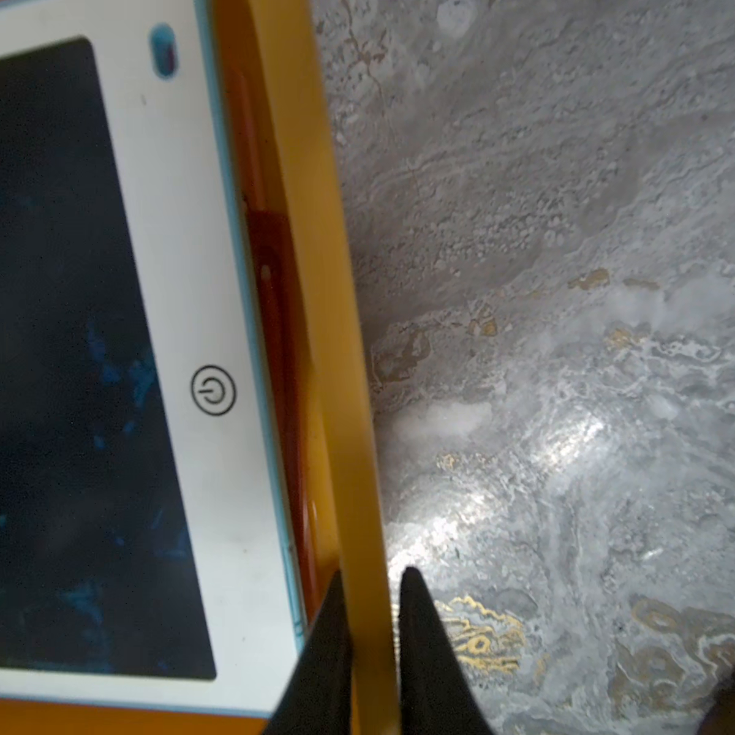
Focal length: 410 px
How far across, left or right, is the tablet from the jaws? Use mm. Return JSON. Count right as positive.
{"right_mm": -104}
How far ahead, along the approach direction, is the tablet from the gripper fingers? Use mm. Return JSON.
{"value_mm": 29}
